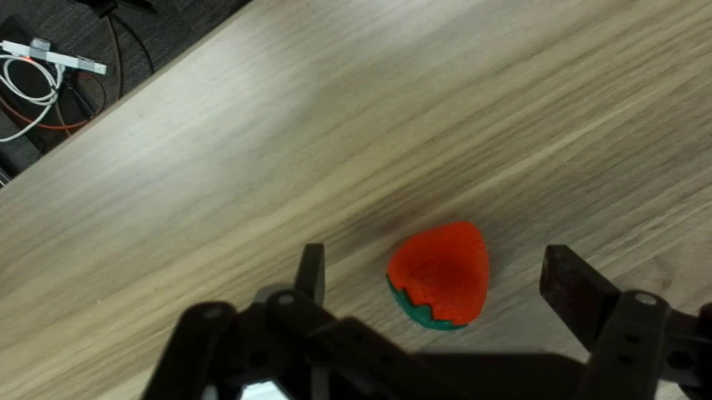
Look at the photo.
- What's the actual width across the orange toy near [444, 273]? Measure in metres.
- Around 0.045 m.
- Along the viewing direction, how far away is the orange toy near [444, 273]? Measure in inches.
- Around 6.7 in.
